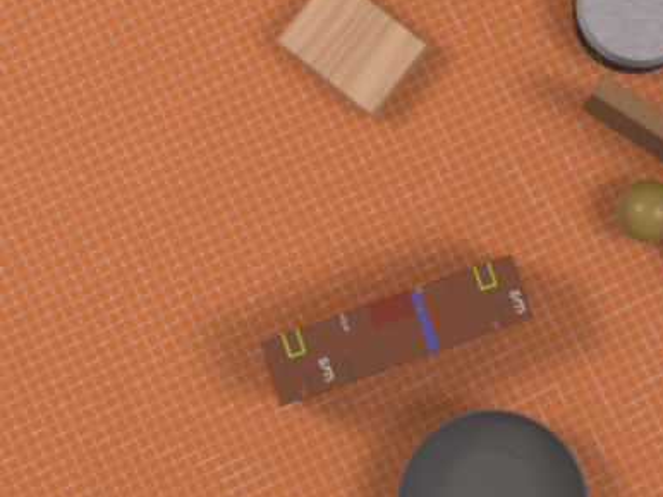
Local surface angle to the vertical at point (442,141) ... 90°
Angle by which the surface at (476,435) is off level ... 31°
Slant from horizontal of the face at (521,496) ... 0°
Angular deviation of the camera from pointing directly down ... 5°
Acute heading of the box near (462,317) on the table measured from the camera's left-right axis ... 19°
